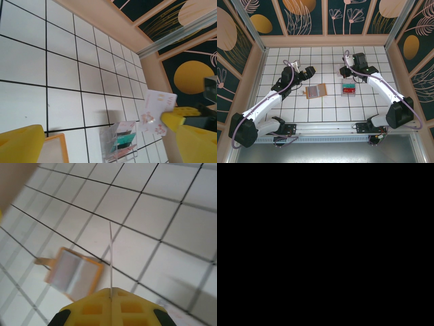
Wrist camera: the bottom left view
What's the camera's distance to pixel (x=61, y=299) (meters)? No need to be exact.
Roughly 0.33 m from the viewpoint.
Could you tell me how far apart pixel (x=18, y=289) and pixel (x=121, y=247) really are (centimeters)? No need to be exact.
Somewhere around 34 cm.
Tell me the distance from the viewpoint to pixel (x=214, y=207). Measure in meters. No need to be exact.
The depth is 0.27 m.
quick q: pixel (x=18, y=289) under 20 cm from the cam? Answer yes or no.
no
